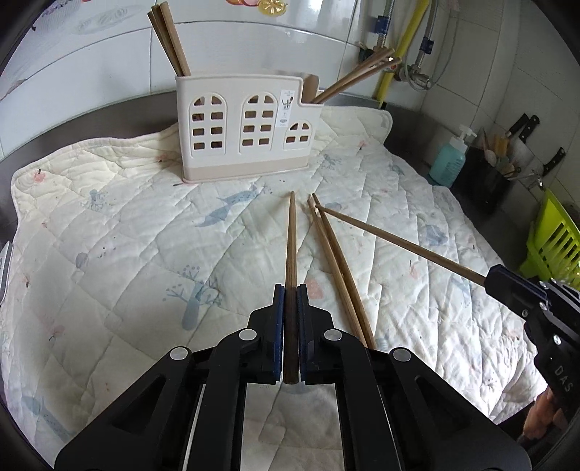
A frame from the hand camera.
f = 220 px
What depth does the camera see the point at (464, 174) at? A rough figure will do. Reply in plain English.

The depth of the point at (464, 174) is 0.44 meters.

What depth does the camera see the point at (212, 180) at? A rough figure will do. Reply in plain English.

The depth of the point at (212, 180) is 0.28 meters.

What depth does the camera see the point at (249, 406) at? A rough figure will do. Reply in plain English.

The depth of the point at (249, 406) is 0.12 meters.

